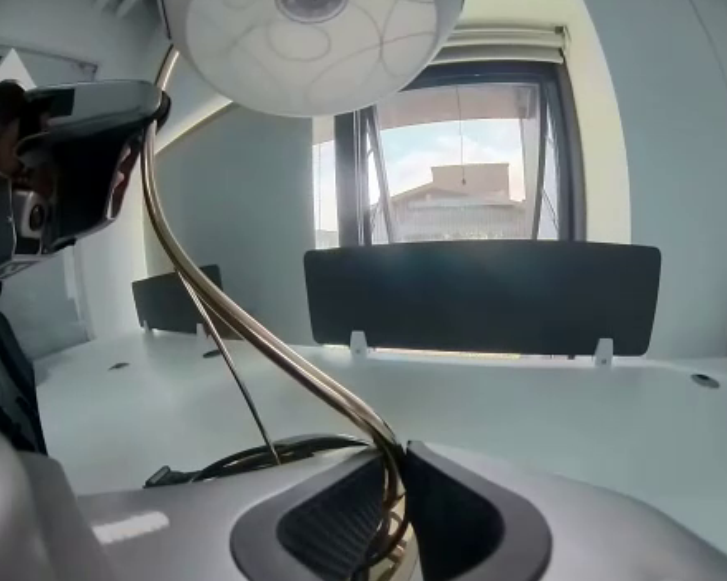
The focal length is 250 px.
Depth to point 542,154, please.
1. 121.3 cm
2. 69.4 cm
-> 2.
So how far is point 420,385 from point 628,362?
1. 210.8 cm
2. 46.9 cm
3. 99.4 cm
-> 2.
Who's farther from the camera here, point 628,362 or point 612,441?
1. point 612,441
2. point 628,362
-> 2.
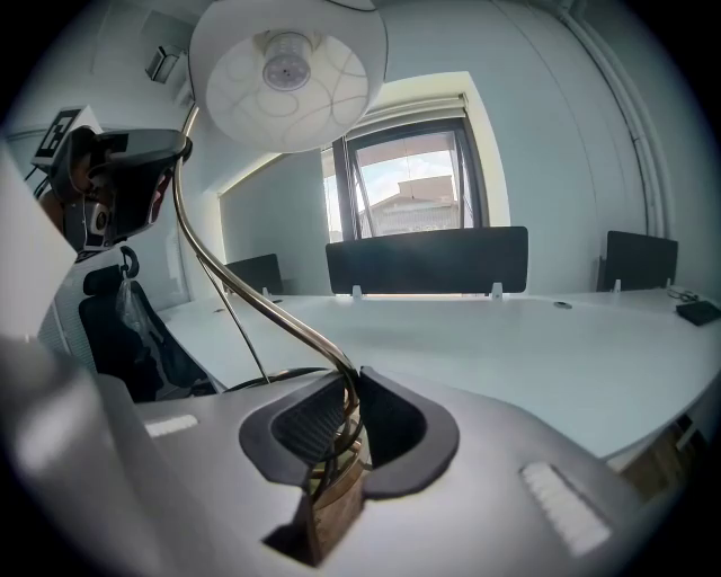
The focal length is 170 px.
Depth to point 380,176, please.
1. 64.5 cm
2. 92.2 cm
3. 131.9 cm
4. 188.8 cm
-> 2.
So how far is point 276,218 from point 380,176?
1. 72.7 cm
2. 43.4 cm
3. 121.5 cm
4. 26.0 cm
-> 1.
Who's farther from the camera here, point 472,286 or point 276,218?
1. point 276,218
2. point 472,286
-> 1.
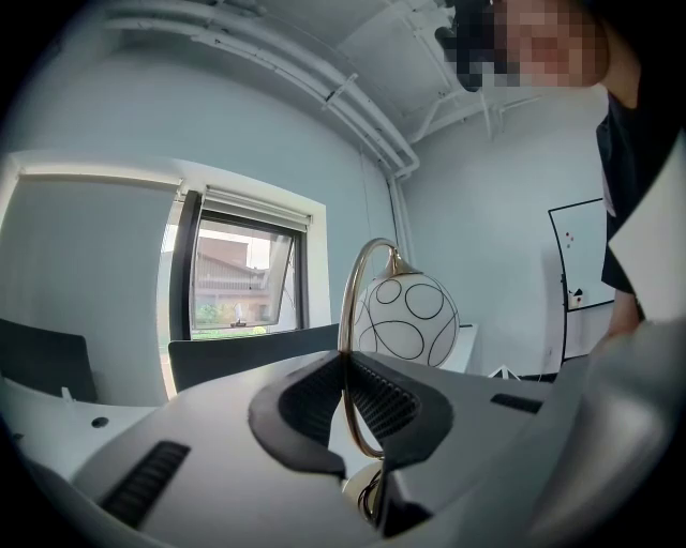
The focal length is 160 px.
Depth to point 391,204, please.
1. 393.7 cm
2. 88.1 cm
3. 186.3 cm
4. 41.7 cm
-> 3.
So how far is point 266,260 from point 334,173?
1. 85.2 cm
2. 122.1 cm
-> 1.
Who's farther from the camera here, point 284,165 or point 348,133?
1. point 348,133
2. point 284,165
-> 1.
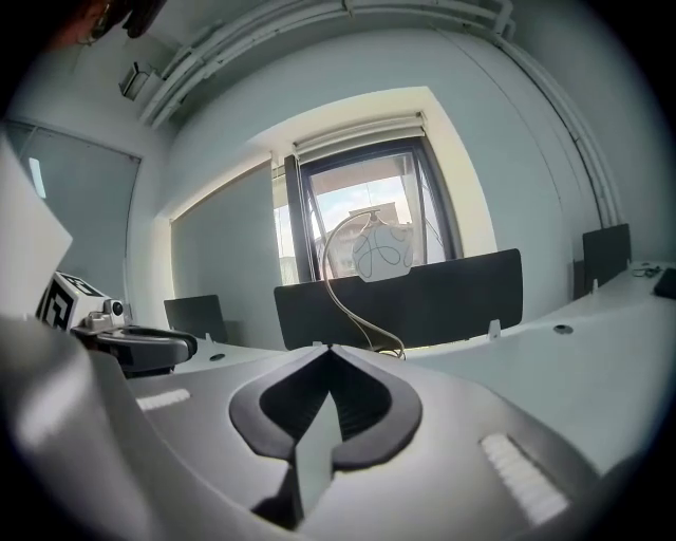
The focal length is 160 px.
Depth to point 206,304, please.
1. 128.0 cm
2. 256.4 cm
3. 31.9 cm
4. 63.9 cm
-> 4.
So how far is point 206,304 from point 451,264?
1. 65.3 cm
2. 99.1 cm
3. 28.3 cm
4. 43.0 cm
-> 2.
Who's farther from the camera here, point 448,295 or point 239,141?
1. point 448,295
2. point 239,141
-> 2.
